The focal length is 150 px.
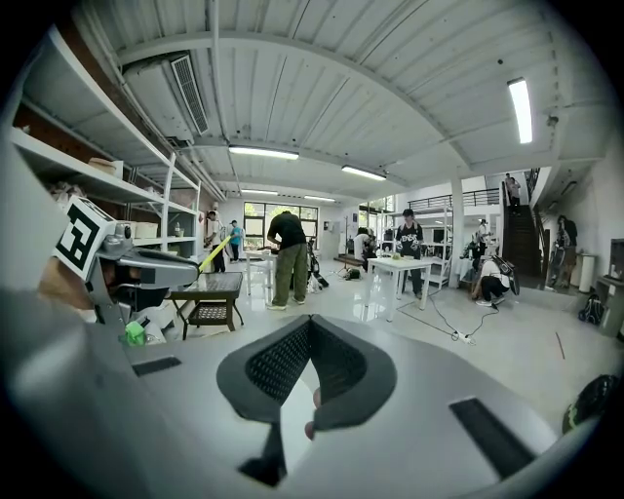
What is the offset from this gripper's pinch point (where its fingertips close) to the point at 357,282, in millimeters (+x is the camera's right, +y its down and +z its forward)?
(1108, 782, 3351)

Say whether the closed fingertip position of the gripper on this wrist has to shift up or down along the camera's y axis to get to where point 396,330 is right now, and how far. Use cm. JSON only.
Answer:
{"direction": "down", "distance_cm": 94.6}

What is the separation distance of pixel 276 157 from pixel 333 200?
2.82 m

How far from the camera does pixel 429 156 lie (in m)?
2.27

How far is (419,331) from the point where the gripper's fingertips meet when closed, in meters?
2.06

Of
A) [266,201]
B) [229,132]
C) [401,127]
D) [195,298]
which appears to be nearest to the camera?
[195,298]

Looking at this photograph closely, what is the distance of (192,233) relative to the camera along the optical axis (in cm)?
214.6

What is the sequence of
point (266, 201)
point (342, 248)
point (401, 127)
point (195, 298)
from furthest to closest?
point (342, 248)
point (266, 201)
point (401, 127)
point (195, 298)

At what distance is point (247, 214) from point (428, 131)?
5.75 m

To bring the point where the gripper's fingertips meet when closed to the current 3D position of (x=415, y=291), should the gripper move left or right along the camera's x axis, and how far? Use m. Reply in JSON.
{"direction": "right", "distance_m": 1.973}

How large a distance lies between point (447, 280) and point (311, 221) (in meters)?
4.73

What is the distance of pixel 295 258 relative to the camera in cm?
206.8

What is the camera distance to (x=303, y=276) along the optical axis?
2126mm

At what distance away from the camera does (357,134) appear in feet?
7.02

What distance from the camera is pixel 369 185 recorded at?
432.7 cm

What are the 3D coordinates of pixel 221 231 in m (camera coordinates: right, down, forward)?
(-2.230, -0.412, 3.260)

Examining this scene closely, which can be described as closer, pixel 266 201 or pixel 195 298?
pixel 195 298

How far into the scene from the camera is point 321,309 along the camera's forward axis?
211.2cm

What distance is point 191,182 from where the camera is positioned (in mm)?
1789

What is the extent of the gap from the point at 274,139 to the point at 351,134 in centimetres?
142.1

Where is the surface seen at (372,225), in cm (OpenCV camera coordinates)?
(253.4, -94.8, 584.0)

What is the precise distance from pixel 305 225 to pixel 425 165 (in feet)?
13.99

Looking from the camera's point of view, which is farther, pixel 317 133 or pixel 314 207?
pixel 314 207

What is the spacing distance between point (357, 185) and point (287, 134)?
294.3cm

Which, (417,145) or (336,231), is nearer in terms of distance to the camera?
(417,145)

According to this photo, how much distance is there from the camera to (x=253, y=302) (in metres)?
2.21

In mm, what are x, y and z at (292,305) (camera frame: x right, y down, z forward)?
(-324, 909, 2217)
